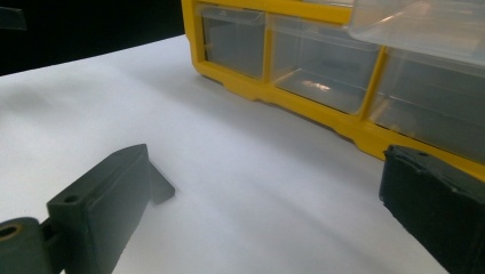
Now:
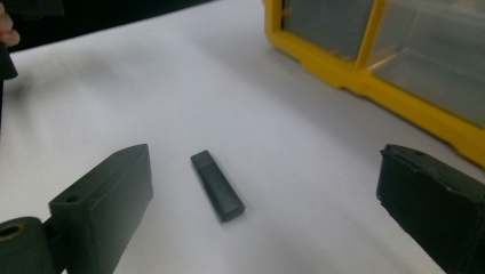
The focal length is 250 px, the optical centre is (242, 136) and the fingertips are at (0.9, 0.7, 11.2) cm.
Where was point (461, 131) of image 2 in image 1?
[336, 118]
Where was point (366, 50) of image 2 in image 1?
[267, 67]
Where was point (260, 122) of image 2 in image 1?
[190, 130]
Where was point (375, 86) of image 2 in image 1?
[279, 93]
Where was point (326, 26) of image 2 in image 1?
[239, 54]
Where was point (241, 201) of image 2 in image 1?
[173, 187]
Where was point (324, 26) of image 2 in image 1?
[237, 54]
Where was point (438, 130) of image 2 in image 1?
[324, 120]
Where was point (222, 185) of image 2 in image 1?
[157, 177]
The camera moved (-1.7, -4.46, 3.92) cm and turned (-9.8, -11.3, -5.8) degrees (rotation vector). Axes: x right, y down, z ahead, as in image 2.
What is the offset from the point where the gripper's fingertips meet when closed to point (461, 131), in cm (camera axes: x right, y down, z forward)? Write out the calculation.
Match in image 1: (336, 118)
Lens distortion: small
With the camera's turn undone = (336, 118) rotated by (9.8, 11.3, 5.8) degrees = (405, 83)
Parallax in x = 405 - 461 = -56 px
Pixels from centre = 405 - 242 = 163 px
Depth = (focal length * move right - pixels from centre * move ahead) / parallax = (250 * (-1.7) - 163 * 3.92) / (-56) = (-425 - 638.96) / (-56) = -1063.96 / (-56) = 19.0 cm
Right of the camera ~ 16.9 cm
Down from the camera ~ -0.4 cm
Offset = (right, down, depth) - fingertips = (16.9, -0.4, 19.0) - (0.9, 0.7, 11.2) = (16.0, -1.1, 7.8) cm
Between the fingers? no
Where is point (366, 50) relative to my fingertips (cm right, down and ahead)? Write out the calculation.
Match in image 1: (267, 67)
Lens distortion: small
With the camera's turn undone = (267, 67) rotated by (9.8, 11.3, 5.8) degrees = (332, 20)
Parallax in x = 332 - 366 = -34 px
Pixels from centre = 332 - 242 = 90 px
Depth = (focal length * move right - pixels from centre * move ahead) / parallax = (250 * (-1.7) - 90 * 3.92) / (-34) = (-425 - 352.8) / (-34) = -777.8 / (-34) = 22.9 cm
Right of the camera ~ 11.5 cm
Down from the camera ~ -8.0 cm
Offset = (right, down, depth) - fingertips = (11.5, -8.0, 22.9) - (0.9, 0.7, 11.2) = (10.6, -8.7, 11.7) cm
Between the fingers? no
